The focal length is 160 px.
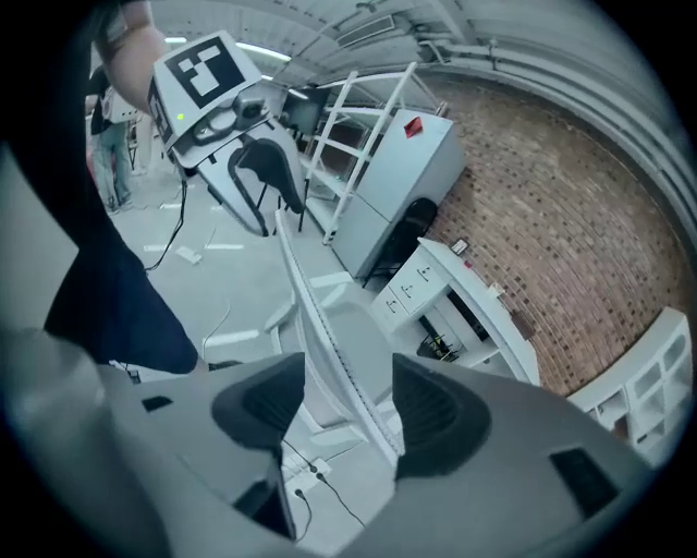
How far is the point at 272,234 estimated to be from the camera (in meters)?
1.52

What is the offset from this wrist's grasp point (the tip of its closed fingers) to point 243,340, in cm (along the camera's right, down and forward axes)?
(-56.6, 29.9, 67.8)

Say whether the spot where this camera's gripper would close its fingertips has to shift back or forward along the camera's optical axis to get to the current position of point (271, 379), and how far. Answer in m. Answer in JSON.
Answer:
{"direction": "back", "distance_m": 0.042}

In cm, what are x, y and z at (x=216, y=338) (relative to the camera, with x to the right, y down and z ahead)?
(-70.3, 33.1, 71.2)

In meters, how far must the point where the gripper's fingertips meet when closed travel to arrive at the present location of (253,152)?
0.21

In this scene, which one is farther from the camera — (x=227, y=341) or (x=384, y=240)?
(x=384, y=240)

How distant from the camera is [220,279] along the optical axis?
0.95 m

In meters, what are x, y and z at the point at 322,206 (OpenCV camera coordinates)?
(-0.342, -0.974, 2.167)

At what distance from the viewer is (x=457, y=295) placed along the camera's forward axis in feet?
4.17

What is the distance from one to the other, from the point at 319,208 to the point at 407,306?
5.462ft

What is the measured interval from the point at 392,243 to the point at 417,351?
0.95 m

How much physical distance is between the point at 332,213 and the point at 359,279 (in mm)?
1075

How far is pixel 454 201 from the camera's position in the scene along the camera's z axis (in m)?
1.28

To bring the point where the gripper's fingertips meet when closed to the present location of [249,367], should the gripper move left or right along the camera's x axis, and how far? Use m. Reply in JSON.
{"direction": "left", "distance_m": 0.039}

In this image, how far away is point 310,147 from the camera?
3264 millimetres

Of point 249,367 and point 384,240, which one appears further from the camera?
point 384,240

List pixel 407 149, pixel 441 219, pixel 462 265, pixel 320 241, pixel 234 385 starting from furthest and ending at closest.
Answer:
1. pixel 320 241
2. pixel 441 219
3. pixel 462 265
4. pixel 407 149
5. pixel 234 385

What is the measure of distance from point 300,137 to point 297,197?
300.1 centimetres

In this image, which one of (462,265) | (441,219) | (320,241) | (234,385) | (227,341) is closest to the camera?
(234,385)

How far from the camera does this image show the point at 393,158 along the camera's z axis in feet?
3.47

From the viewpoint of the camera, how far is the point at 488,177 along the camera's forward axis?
1.01 metres

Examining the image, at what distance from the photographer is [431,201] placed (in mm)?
1177

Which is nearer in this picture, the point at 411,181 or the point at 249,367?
the point at 249,367

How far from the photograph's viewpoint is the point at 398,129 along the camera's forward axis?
0.98m

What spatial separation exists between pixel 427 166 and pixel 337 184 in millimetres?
1069

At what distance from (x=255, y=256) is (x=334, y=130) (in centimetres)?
288.0

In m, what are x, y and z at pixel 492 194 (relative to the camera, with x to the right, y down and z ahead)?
(1.200, -0.679, 1.010)
